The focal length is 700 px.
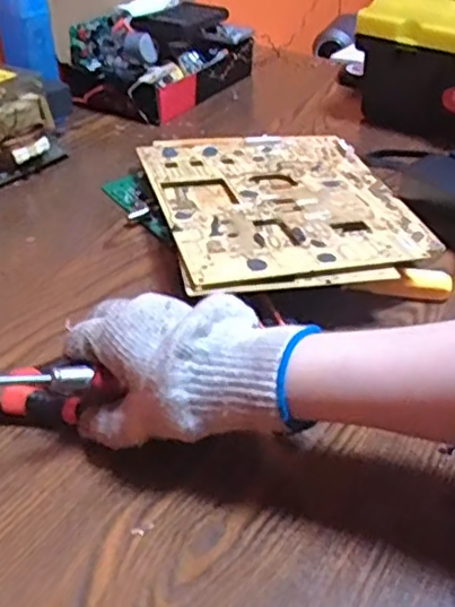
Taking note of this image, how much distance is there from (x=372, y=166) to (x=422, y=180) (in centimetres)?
8.5

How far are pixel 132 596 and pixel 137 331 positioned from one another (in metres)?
0.128

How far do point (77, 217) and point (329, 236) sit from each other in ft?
0.804

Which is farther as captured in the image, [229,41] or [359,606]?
[229,41]

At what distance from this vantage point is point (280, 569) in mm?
347

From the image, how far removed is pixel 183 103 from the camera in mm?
787

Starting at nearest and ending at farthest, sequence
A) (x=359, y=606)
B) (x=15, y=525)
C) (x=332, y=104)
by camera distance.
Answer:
(x=359, y=606) < (x=15, y=525) < (x=332, y=104)

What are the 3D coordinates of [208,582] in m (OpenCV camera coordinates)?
(-0.009, 0.134, 0.342)

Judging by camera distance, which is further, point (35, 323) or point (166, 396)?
point (35, 323)

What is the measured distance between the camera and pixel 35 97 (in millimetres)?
660

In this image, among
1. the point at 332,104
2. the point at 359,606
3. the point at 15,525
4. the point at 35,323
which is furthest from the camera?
the point at 332,104

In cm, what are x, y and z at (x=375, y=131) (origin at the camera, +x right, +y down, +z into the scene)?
(16.3, -18.9, 76.1)

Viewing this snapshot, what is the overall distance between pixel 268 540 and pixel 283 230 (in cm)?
24.2

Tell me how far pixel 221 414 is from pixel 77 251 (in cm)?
27.5

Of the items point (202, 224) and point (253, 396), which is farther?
point (202, 224)

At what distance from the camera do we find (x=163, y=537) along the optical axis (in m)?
0.363

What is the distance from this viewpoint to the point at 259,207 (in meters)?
0.551

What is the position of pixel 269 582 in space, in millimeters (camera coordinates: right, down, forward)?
(20, 135, 341)

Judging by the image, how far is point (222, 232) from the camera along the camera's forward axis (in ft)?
1.681

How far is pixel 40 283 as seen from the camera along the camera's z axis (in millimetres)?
547

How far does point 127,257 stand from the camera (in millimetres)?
568

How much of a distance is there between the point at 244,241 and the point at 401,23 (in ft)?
1.103

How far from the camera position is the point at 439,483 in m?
0.379
